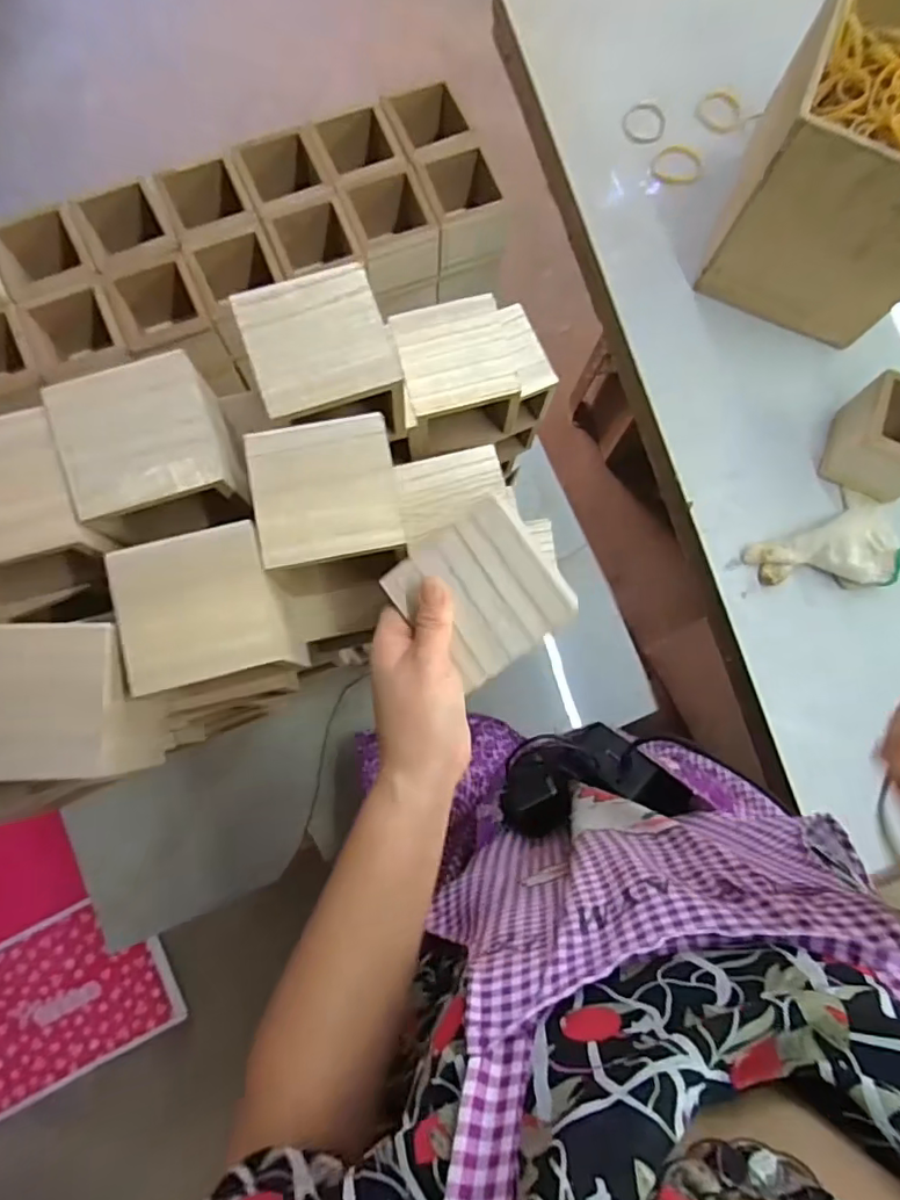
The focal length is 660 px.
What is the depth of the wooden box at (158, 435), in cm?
44.0
